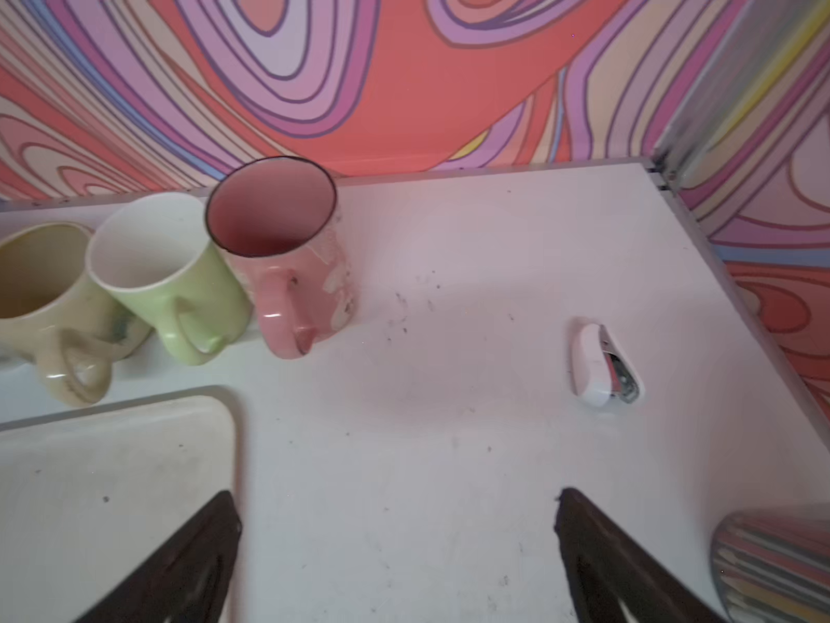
Q1. lateral offset of the white tray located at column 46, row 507 from the gripper fingers?
1) left by 24.3 cm
2) right by 24.3 cm
A1. 1)

Q2. What side-to-side motion aligns the claw with the pink mug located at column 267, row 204?
1) left by 8.8 cm
2) right by 8.8 cm
A2. 1)

Q3. How far forward must the end effector still travel before its fingertips draw even with the pink mug?
1) 20.4 cm
2) 11.1 cm
A3. 1)

Q4. What forward advance puts the fingertips level with the white tray?
1) 39.6 cm
2) 20.2 cm
3) 5.2 cm
4) 10.3 cm
A4. 4)

